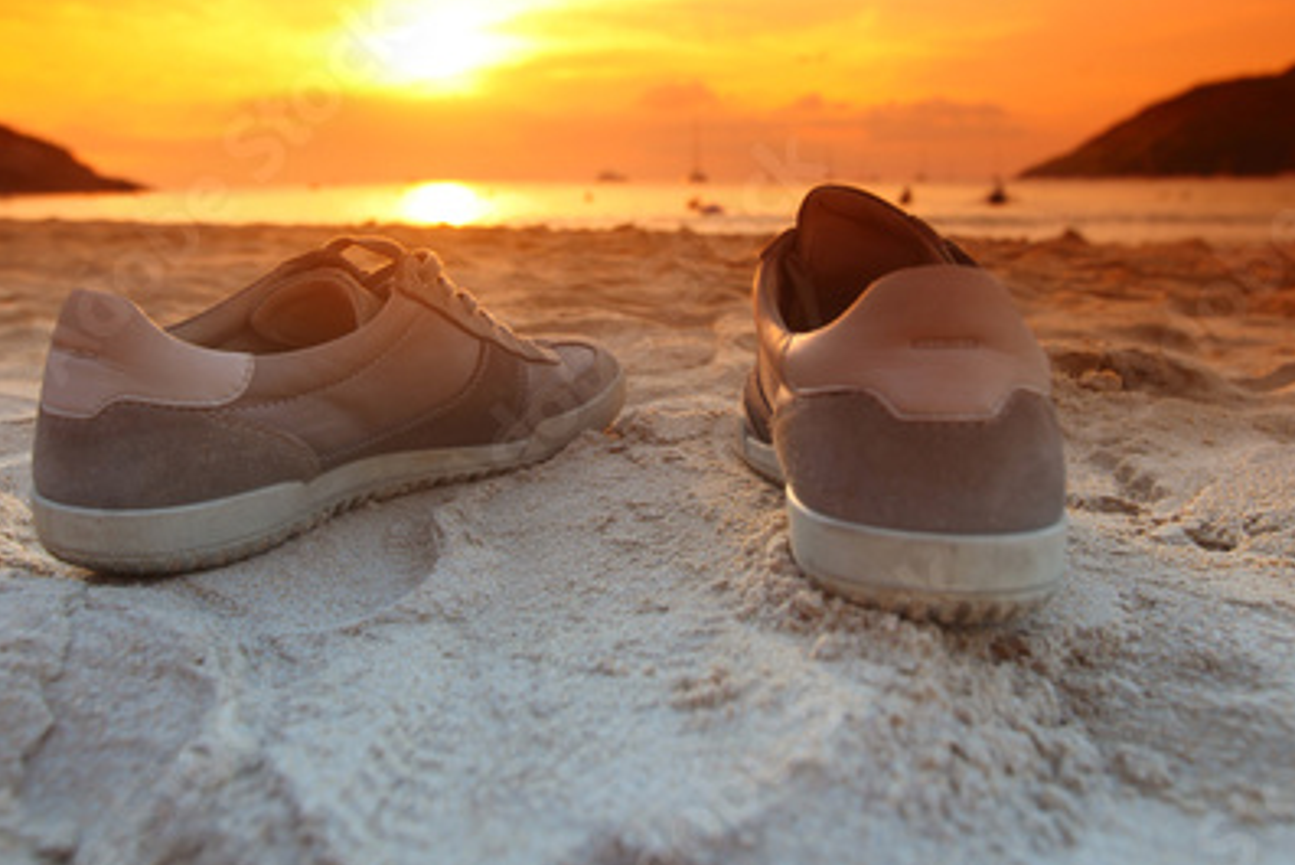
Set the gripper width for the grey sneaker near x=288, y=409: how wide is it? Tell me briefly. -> Around 10 centimetres across.
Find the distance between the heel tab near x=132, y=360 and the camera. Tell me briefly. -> Somewhere near 40 centimetres.
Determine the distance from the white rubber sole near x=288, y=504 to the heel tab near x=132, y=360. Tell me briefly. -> They're about 8 centimetres apart.
